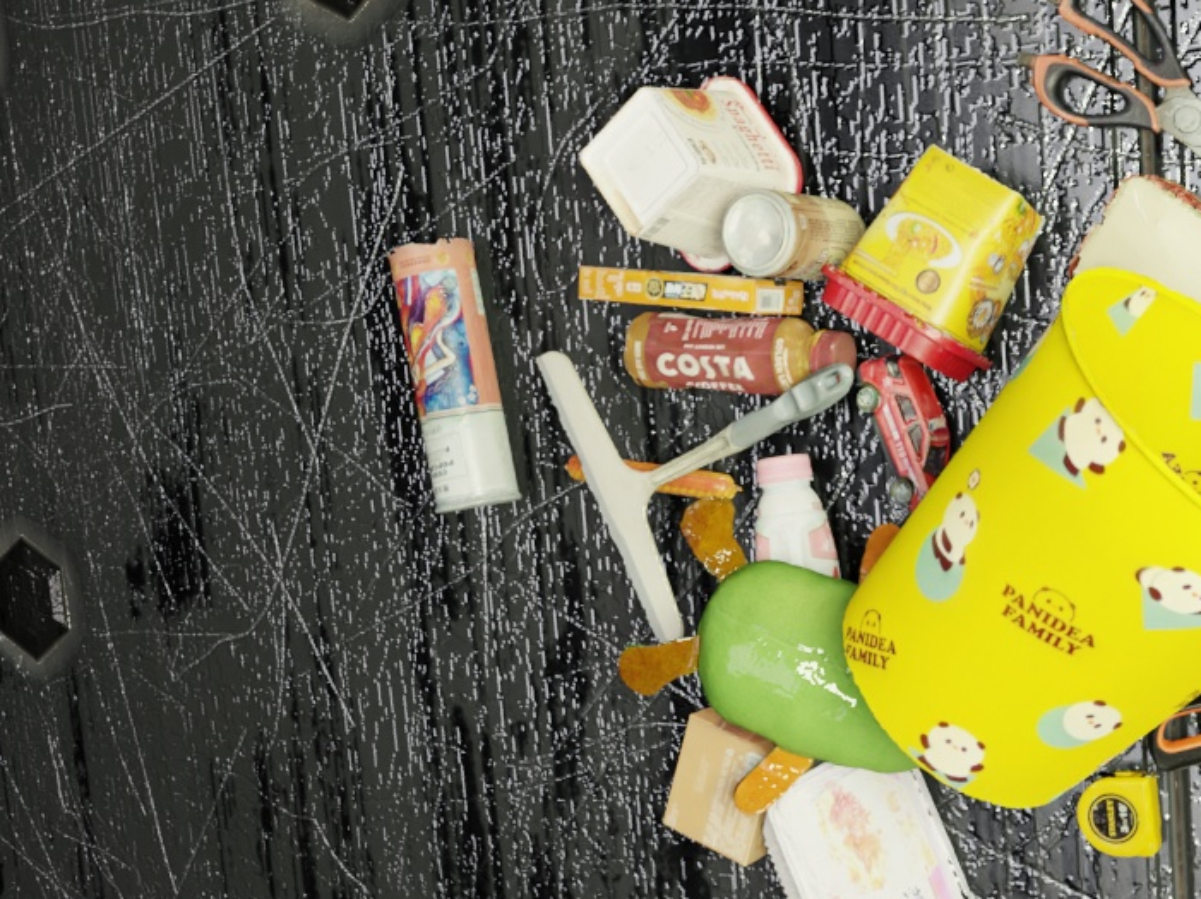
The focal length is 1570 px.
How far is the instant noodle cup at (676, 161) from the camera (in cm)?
112.2
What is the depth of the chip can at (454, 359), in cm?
128.3
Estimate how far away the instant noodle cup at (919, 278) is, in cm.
105.5
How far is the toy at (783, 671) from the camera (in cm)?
108.5
